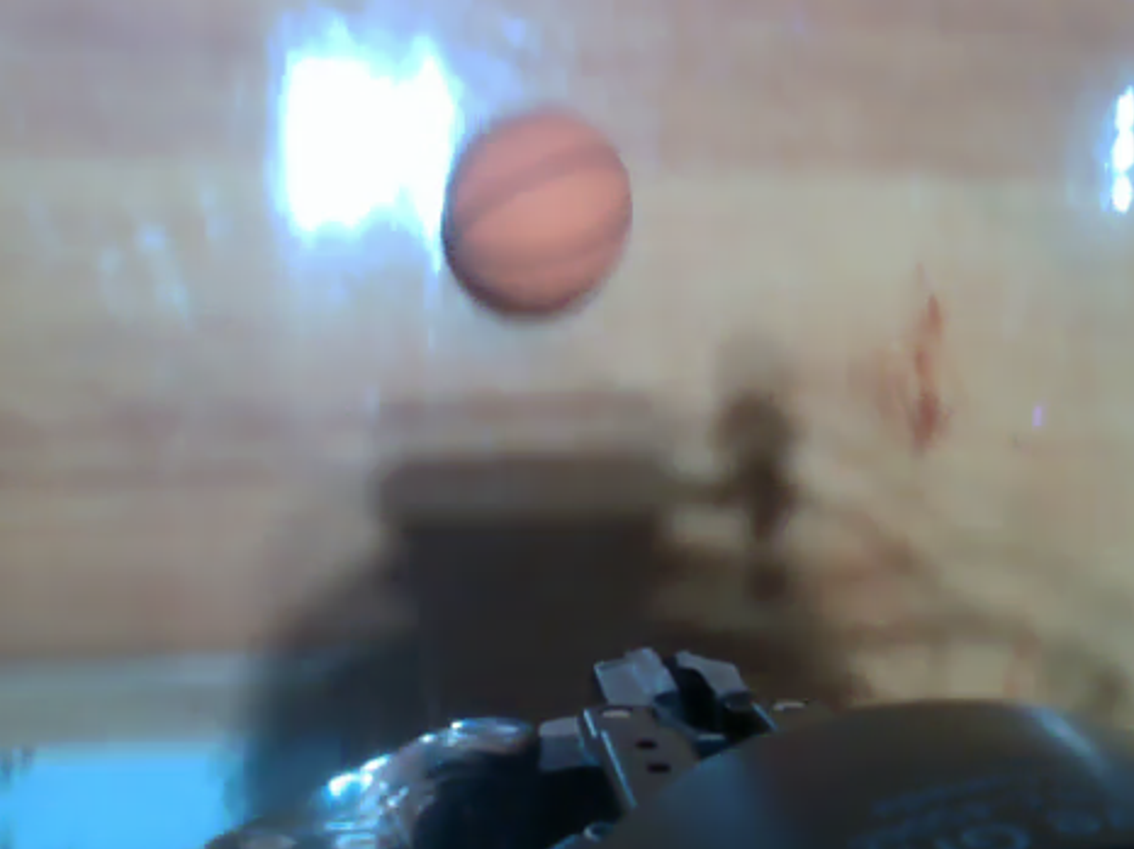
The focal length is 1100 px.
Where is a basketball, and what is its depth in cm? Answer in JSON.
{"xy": [536, 220], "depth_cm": 32.5}
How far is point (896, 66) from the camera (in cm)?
38.2
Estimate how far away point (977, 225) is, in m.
0.390
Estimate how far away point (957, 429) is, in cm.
39.8
